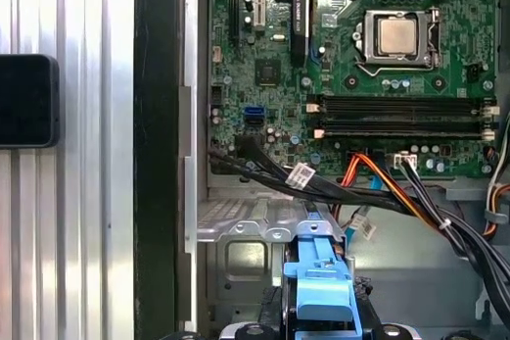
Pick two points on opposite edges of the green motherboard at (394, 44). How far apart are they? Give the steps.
Real size ≈ 24.3 cm
Edge pixels: (212, 44), (494, 45)
Size in the image = √((494 - 212)² + (45 - 44)²) = 282 px
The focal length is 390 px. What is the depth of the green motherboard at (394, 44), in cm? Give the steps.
Depth = focal length · real size / size in the image = 390 · 24.3 / 282 = 33.6 cm
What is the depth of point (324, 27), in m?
0.328
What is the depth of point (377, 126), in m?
0.320
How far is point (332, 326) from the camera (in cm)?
12.0
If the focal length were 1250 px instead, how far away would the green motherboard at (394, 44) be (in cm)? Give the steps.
Depth = focal length · real size / size in the image = 1250 · 24.3 / 282 = 107.7 cm
